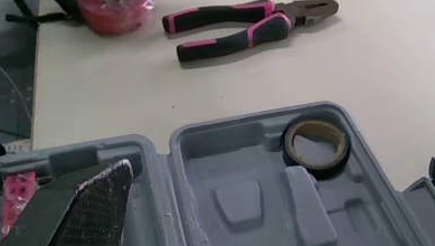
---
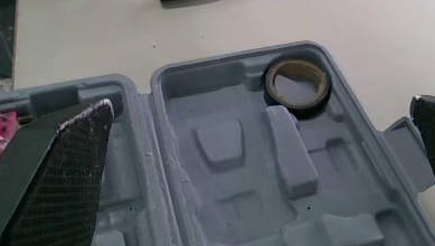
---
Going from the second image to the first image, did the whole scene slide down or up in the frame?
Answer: down
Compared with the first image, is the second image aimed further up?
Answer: no
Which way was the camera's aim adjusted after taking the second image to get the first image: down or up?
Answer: up
